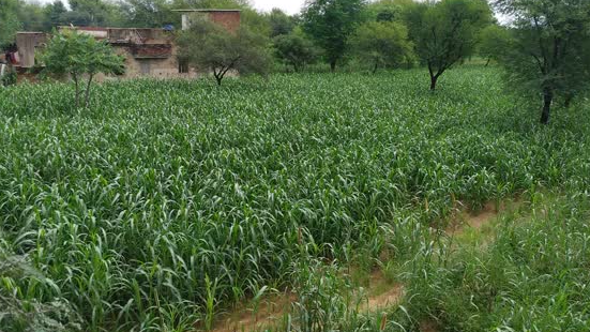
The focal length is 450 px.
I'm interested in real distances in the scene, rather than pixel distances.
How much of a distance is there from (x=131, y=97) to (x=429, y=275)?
40.0 ft

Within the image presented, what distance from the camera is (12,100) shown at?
44.8ft

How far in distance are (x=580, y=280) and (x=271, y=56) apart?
17422 mm

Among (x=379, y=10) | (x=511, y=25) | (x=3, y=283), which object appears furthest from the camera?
(x=379, y=10)

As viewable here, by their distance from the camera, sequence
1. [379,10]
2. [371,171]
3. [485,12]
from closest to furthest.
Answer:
[371,171] → [485,12] → [379,10]

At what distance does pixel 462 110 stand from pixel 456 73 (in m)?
17.1

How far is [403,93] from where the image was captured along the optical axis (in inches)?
686

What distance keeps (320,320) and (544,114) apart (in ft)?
36.9

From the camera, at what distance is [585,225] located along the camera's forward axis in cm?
591

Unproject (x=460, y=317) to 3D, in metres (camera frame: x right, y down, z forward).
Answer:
(1.59, 1.45, 4.25)

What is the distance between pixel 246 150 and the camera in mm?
8663

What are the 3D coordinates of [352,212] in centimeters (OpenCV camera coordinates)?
(85, 68, 654)

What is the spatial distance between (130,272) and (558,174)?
25.5ft

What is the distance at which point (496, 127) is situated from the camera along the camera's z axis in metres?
11.4

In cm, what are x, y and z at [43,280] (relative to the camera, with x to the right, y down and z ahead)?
(-138, 62, 249)

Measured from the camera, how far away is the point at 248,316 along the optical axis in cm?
470

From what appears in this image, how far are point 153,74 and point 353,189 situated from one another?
22.0 m

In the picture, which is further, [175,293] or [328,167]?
[328,167]

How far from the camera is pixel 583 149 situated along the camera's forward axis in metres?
9.55

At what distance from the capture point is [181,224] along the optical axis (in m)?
5.40

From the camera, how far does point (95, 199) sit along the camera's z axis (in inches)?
241

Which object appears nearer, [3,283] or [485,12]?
[3,283]

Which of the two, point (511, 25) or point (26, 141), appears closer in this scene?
point (26, 141)
